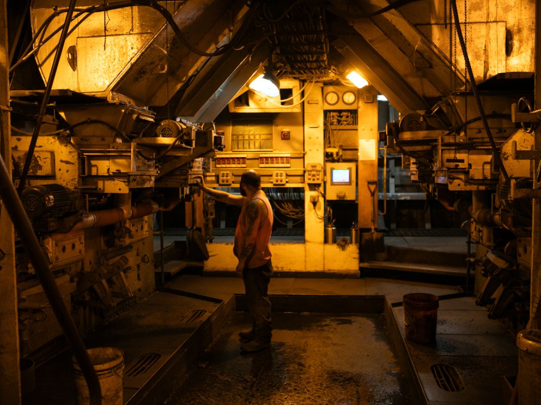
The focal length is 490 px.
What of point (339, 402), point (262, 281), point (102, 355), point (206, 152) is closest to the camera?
point (102, 355)

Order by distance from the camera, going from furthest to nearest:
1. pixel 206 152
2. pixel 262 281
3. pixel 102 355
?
pixel 206 152 > pixel 262 281 > pixel 102 355

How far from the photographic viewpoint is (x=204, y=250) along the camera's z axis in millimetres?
7676

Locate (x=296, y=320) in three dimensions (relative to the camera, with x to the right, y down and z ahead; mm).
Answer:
(326, 1509, 6275)

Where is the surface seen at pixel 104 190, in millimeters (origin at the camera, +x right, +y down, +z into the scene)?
(-1468, -108, 4401)

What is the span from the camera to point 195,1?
190 inches

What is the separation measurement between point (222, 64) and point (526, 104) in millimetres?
4492

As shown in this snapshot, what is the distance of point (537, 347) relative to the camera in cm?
226

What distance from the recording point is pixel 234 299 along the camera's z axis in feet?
21.8

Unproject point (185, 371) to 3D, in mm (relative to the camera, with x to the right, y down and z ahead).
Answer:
(-781, 1551, 4533)

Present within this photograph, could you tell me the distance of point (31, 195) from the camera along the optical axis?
3.58 metres

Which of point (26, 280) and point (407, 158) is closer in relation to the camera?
point (26, 280)

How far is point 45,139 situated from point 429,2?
12.7 feet

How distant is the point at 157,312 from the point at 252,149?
334 cm

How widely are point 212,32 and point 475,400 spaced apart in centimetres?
441

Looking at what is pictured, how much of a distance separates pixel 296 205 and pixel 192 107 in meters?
3.47

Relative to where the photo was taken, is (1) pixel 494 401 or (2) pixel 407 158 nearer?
(1) pixel 494 401

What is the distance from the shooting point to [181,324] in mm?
5122

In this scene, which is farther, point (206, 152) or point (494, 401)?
point (206, 152)

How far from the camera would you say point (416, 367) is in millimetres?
3923

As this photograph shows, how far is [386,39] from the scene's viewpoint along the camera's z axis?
5.37m

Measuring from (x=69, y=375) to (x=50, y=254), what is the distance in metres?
0.96

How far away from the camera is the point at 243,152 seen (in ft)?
26.0
